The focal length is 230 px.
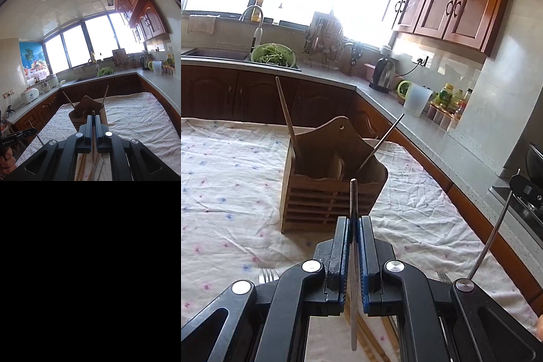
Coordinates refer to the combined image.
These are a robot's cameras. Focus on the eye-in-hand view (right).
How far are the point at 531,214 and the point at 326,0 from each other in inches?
80.77

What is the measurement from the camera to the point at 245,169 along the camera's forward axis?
431mm

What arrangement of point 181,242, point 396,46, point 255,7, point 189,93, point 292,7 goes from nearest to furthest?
point 181,242
point 189,93
point 255,7
point 292,7
point 396,46

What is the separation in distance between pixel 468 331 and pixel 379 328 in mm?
275

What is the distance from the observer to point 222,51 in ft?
3.992

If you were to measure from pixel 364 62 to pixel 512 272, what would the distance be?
1738 mm

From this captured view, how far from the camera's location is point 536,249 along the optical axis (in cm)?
45.9

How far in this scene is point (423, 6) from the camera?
113.6 centimetres

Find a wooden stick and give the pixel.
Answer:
(287, 115)

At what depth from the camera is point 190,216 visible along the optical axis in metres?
0.288

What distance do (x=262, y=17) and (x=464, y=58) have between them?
1.424 meters

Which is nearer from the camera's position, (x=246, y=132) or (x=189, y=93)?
(x=246, y=132)

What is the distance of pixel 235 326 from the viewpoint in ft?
0.147

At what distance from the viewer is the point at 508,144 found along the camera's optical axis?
2.638 feet

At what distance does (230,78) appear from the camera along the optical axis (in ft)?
3.309

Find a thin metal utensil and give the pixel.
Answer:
[381, 142]

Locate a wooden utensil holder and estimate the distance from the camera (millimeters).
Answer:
[324,192], 326 millimeters

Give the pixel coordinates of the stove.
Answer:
(523, 212)

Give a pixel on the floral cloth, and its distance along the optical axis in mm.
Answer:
(189, 203), 305 mm

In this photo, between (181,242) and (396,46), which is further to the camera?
(396,46)

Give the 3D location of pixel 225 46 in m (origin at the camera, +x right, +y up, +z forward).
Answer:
(-1.004, 0.984, 1.248)

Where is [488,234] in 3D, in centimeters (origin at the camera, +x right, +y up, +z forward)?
(35.5, -15.3, 55.6)

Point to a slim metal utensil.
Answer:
(354,266)
